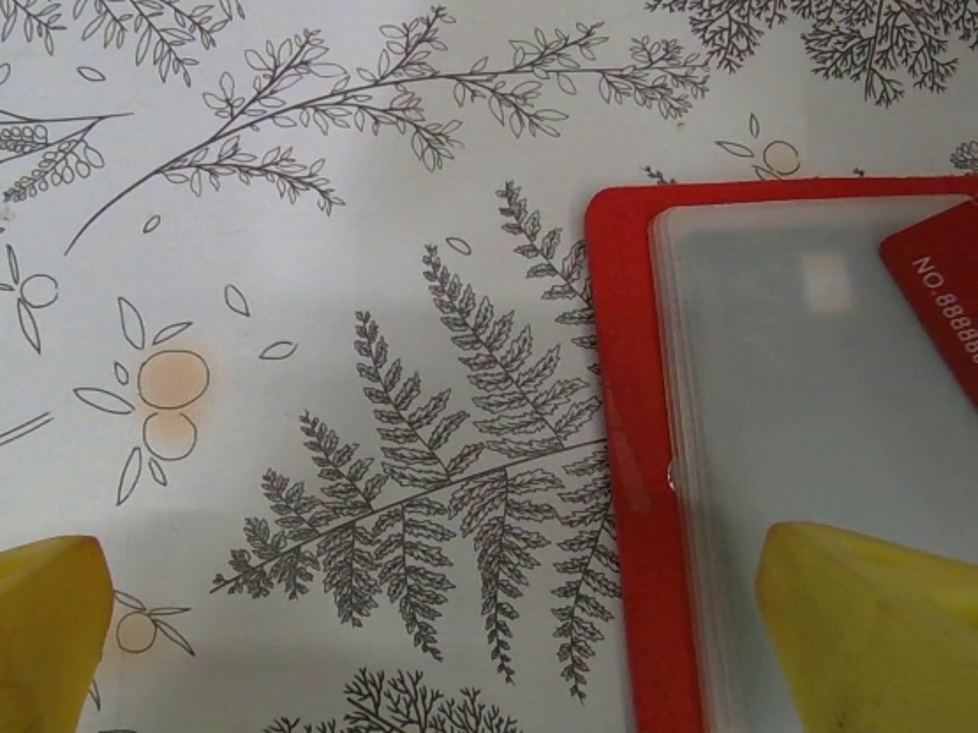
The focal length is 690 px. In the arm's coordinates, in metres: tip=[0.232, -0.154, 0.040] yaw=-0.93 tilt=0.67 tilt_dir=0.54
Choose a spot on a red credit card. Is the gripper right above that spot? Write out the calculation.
Red credit card: pixel (929, 258)
Spot straight below the gripper: (420, 541)
Error right in the picture ≈ 0.092 m
Error up in the picture ≈ 0.048 m
Picture right, in the arm's axes = (cos(yaw), sin(yaw)) = (cos(-0.93), sin(-0.93)) = (0.598, -0.802)
Picture up, in the arm's axes = (-sin(yaw), cos(yaw)) = (0.802, 0.598)
Move = error right × picture right + error up × picture up = 0.092 × (0.598, -0.802) + 0.048 × (0.802, 0.598) = (0.094, -0.045) m
New position = tip + move = (0.232, -0.154) + (0.094, -0.045) = (0.326, -0.199) m
Length of the move = √(0.094² + (-0.045)²) = 0.104 m
Lined up (within 0.02 m)? 0.104 ≥ 0.02, so no
